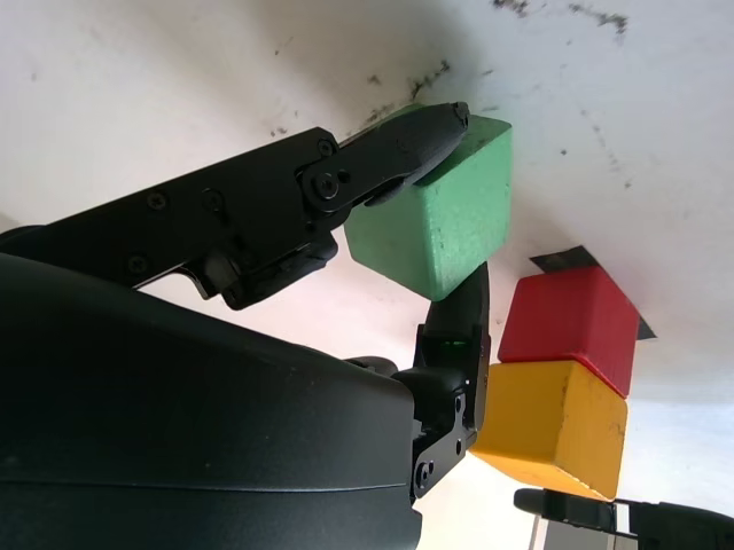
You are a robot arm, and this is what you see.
### Work out how far the surface at (650, 188) is from the surface at (575, 356). I need it in cm.
7.5

### What is the depth value of the surface at (599, 503) in cm?
32.9

### Can you estimate how far the surface at (661, 524) is from the surface at (689, 435) in cm?
7.8

### How far is the surface at (541, 228) from where the picture was taken in cm?
20.9

